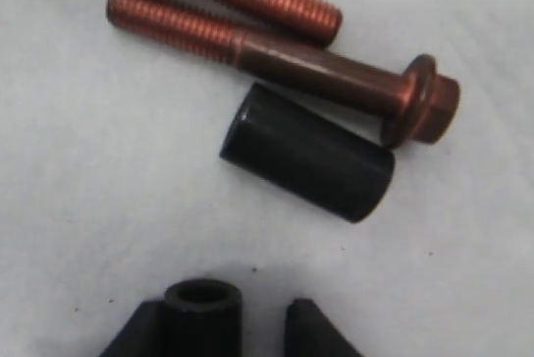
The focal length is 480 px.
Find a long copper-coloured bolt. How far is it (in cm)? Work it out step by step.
Location: (417, 102)
Endpoints: (172, 45), (455, 112)
Span in the image = sqrt((455 - 172)^2 + (112 - 45)^2) = 291 px
Real span: about 5.8 cm
Distance from the camera = focal length * real span / span in the image = 480 * 5.8 / 291 = 9.6 cm
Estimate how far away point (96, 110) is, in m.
0.106
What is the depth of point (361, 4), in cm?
10.4
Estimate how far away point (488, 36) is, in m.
0.106
